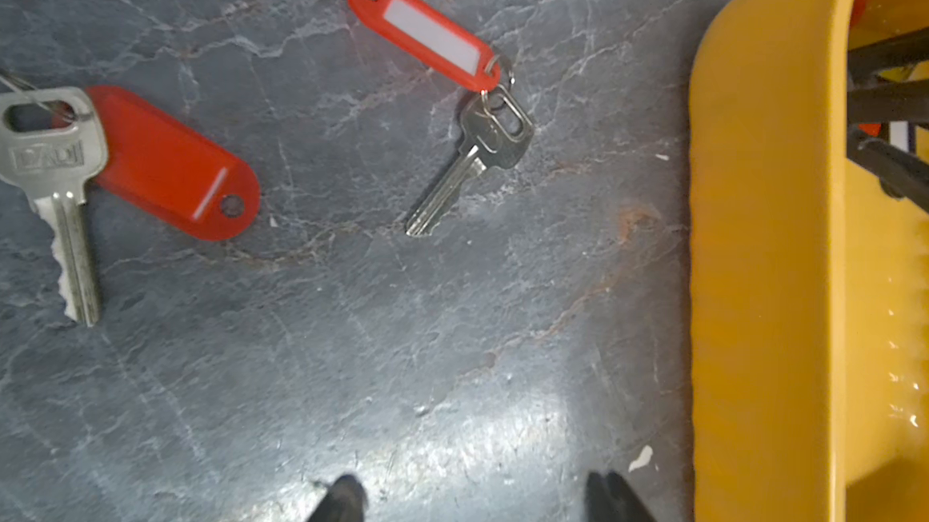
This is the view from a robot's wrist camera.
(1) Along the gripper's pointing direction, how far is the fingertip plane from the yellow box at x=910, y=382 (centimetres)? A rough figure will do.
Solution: Approx. 13 centimetres
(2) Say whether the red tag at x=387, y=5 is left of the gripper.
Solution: Yes
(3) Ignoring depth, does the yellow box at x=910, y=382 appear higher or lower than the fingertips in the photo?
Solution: Higher
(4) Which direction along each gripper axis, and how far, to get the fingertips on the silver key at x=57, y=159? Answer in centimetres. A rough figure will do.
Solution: Left by 10 centimetres, then up by 4 centimetres, then forward by 5 centimetres
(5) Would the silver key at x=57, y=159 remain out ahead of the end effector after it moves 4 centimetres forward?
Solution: Yes
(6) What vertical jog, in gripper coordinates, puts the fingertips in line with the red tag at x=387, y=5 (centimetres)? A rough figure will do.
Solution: Up by 6 centimetres
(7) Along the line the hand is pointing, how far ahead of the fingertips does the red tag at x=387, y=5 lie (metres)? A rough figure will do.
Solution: Approx. 0.09 metres
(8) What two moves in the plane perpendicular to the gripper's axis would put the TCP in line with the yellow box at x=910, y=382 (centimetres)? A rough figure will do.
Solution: Right by 21 centimetres, then down by 10 centimetres
